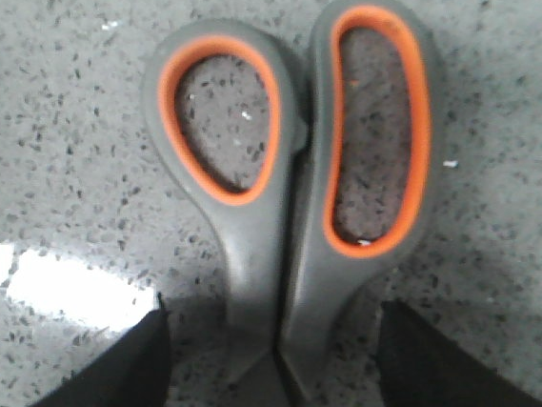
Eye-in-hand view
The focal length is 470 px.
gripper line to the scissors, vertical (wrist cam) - up 1 centimetre
